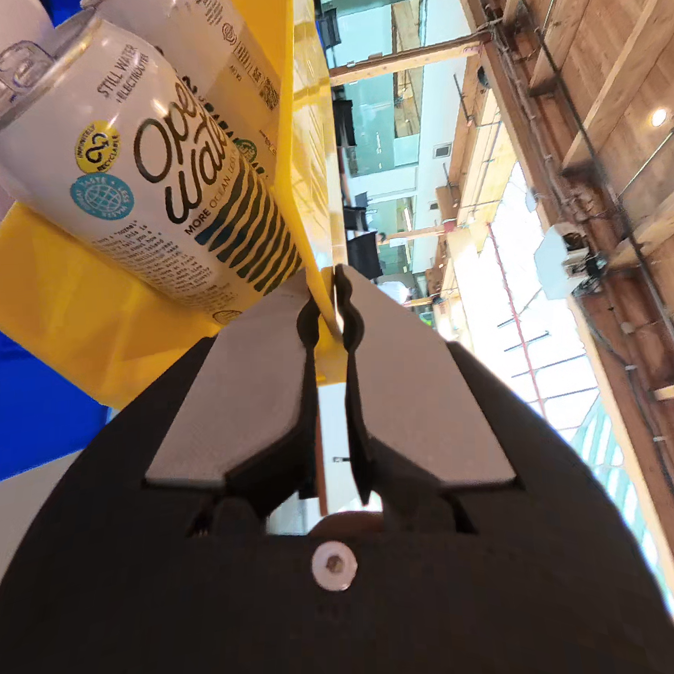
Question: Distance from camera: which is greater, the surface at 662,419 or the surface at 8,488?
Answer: the surface at 662,419

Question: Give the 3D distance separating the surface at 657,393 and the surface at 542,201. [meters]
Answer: 2.21m

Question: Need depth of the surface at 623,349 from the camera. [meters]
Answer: 3.66m

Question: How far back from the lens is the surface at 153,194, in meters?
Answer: 0.11m

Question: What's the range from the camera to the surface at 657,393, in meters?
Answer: 3.37m

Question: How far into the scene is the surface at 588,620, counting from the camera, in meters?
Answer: 0.05m

